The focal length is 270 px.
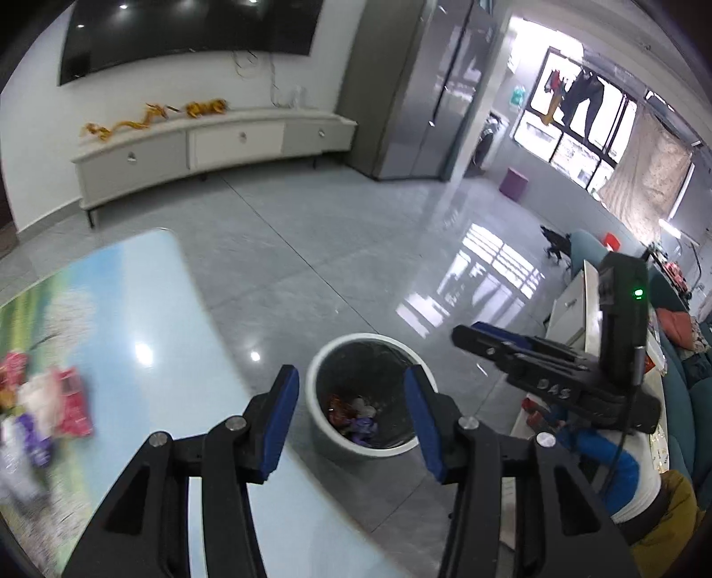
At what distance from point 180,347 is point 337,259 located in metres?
0.923

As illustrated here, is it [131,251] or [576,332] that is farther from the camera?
[576,332]

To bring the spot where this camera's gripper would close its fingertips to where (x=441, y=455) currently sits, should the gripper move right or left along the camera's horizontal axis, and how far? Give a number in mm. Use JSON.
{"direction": "right", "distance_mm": 27}

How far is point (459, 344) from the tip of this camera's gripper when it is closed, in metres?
0.109

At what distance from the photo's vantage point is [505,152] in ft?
9.407

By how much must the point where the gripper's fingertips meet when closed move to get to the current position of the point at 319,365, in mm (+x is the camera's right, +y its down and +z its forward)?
(-59, 83, 346)

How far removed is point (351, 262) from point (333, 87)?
5.140ft

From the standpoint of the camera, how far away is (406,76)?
1.286 meters

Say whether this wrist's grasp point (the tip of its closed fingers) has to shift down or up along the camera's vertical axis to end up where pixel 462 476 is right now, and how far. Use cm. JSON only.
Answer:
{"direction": "down", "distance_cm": 1.8}

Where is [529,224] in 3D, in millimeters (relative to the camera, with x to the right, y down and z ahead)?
(1913, -817, 2419)

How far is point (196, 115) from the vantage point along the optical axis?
1.058 meters

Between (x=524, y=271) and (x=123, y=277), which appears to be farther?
(x=524, y=271)

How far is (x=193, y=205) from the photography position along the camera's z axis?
1173 millimetres

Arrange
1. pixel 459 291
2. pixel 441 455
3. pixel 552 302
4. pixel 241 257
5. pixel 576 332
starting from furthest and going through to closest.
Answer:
pixel 552 302 → pixel 459 291 → pixel 241 257 → pixel 576 332 → pixel 441 455

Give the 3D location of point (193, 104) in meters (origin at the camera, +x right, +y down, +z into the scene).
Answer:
(-0.869, -1.072, 1.018)

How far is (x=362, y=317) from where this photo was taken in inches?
36.83

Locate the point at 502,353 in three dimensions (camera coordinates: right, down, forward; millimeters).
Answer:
(102, 36, 164)

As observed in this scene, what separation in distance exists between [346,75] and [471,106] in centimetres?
114.9

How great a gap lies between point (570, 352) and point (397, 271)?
1.007 m

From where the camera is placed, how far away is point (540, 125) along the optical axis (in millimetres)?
2426

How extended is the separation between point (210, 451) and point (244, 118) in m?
1.621

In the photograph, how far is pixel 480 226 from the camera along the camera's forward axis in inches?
72.92

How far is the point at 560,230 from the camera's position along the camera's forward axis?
274.3 centimetres

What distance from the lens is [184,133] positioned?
0.995m

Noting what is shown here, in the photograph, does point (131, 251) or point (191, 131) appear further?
point (191, 131)

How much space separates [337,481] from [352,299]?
24.33 inches

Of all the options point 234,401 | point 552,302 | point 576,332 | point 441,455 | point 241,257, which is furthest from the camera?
point 552,302
